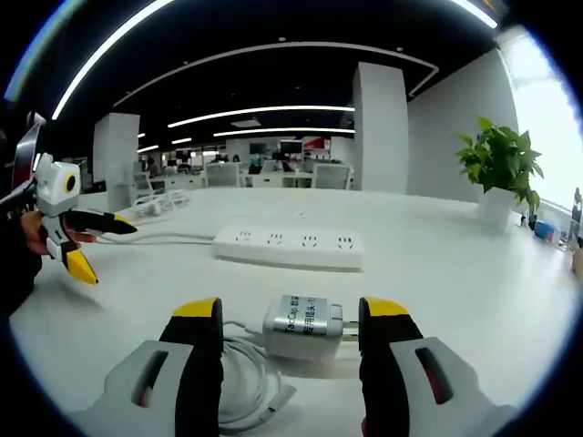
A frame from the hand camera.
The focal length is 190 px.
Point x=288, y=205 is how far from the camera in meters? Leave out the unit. 0.60
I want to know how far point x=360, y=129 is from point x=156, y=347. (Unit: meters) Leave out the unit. 3.37
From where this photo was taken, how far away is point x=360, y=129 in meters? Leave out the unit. 2.81
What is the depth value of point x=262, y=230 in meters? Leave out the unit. 0.27
